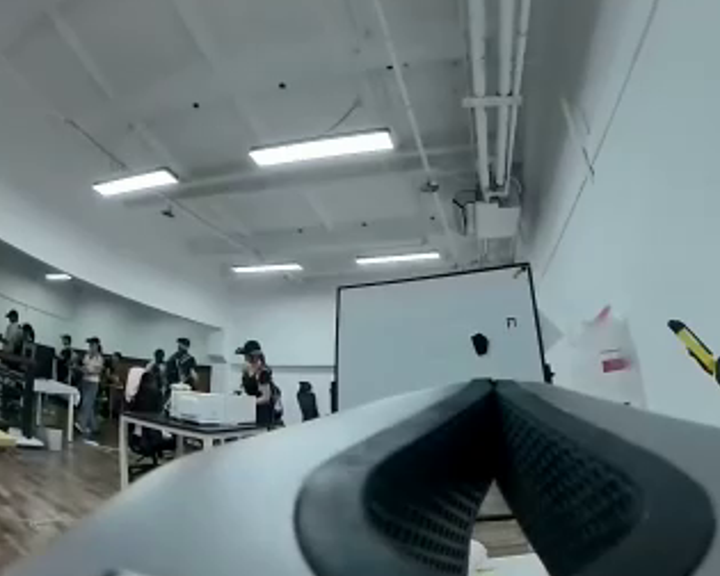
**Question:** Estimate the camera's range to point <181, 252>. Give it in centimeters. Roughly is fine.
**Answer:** Roughly 577 centimeters.

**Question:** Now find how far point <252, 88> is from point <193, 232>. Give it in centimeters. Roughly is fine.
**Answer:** Roughly 311 centimeters.

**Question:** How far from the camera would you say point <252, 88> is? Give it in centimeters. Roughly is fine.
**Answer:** Roughly 302 centimeters.

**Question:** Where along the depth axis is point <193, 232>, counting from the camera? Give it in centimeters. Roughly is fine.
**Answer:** Roughly 553 centimeters.

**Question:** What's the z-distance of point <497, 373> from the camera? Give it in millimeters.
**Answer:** Roughly 1688 millimeters.

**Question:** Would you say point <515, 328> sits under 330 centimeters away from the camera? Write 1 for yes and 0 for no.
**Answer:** 1

